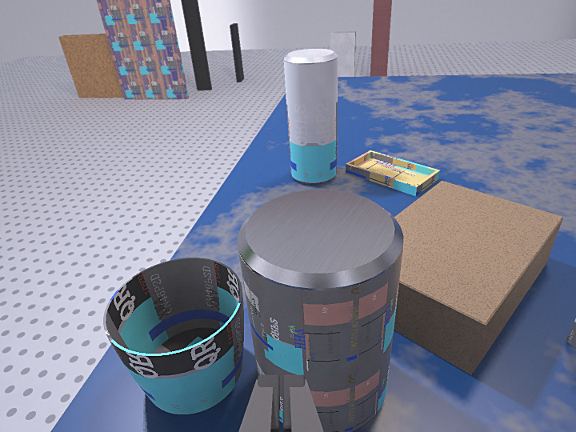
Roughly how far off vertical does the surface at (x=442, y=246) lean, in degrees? 90
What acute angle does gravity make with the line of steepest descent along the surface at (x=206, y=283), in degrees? 6
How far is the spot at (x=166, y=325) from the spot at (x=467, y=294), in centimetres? 18.7
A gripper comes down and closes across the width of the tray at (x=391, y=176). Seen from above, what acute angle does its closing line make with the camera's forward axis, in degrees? 45
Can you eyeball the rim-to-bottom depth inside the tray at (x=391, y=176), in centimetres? 0.8
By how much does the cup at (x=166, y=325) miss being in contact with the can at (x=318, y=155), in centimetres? 20.9
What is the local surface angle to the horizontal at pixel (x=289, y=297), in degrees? 90
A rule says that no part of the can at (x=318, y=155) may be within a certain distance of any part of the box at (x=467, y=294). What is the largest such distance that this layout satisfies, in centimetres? 12.5
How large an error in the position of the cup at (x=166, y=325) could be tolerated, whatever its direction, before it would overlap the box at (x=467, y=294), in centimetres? 7.6
